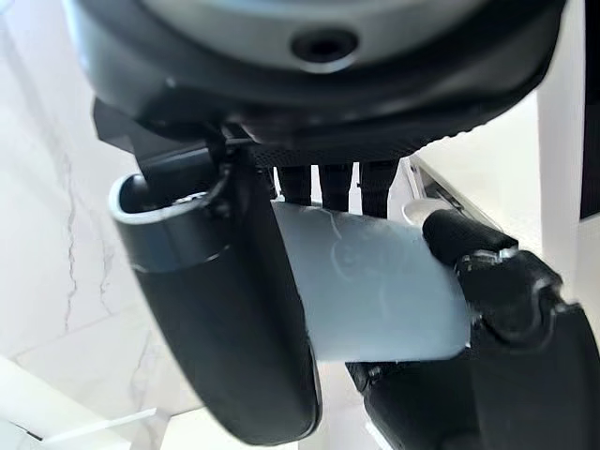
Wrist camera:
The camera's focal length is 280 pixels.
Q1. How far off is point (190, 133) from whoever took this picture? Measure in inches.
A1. Roughly 2.2 in

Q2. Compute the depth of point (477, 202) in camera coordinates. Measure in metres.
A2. Roughly 0.411 m

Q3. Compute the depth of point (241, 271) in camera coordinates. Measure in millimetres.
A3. Roughly 60 mm

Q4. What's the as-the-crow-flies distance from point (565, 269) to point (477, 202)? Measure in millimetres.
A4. Roughly 138 mm

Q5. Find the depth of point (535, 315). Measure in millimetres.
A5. Roughly 88 mm

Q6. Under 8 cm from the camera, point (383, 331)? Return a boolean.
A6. False

